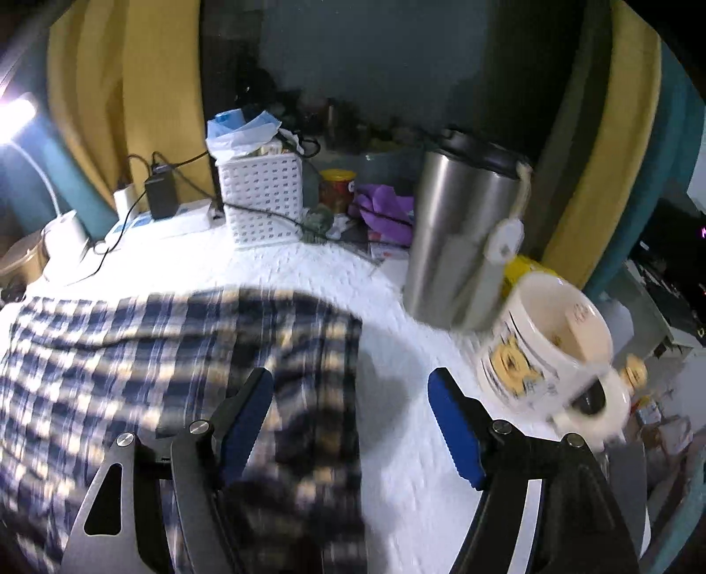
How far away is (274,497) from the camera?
11.3 cm

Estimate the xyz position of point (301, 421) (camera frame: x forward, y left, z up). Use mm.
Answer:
(146, 29, -67)

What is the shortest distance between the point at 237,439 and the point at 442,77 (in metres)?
0.503

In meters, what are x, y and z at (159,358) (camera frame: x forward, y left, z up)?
(0.168, 0.146, -0.040)

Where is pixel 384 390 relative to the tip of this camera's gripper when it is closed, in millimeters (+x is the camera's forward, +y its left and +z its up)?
(68, -23, -27)

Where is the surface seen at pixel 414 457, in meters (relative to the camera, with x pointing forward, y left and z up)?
(0.159, -0.041, -0.101)

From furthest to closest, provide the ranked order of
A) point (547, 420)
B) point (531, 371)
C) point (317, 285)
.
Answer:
point (317, 285) > point (547, 420) > point (531, 371)

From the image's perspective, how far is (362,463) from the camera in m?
0.154

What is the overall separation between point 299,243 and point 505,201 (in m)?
0.248

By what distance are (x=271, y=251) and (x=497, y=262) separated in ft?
0.822

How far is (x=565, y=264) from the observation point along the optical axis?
400mm

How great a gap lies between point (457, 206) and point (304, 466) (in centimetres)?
18.8

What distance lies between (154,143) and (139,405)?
1.185ft

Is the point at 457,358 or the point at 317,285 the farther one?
the point at 317,285

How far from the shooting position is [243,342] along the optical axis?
195 millimetres

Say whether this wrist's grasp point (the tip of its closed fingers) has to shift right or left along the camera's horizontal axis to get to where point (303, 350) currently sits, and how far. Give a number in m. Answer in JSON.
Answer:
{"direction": "left", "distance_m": 0.035}

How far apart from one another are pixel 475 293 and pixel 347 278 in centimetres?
13.9

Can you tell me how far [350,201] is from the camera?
0.378 metres

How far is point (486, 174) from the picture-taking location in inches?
5.58

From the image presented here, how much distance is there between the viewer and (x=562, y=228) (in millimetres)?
391

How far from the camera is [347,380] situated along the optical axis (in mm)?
173

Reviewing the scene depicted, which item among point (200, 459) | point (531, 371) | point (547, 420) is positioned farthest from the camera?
point (547, 420)

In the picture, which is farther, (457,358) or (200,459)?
(457,358)

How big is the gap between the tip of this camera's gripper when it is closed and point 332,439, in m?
0.047

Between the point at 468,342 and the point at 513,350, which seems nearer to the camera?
the point at 513,350

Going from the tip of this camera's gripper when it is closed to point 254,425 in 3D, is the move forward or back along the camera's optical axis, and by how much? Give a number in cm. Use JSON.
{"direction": "back", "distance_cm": 4.2}

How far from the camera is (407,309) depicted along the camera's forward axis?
0.845 ft
